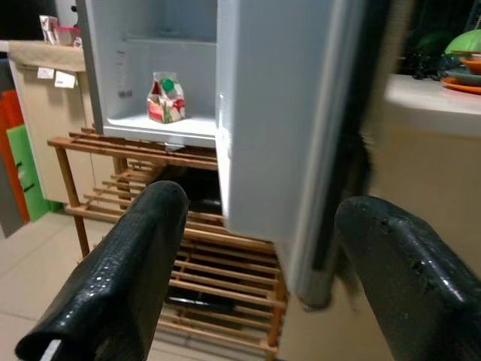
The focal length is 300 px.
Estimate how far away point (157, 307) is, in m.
0.075
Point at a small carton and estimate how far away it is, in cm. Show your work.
Location: (166, 101)
Endpoints: (166, 72), (166, 122)
Size in pixels = 122 - 72 = 50 px
Physical size ≈ 11.8 cm
Distance = focal length * physical size / size in pixels = 300 * 11.8 / 50 = 70.8 cm
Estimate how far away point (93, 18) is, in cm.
62.9
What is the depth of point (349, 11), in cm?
16.4
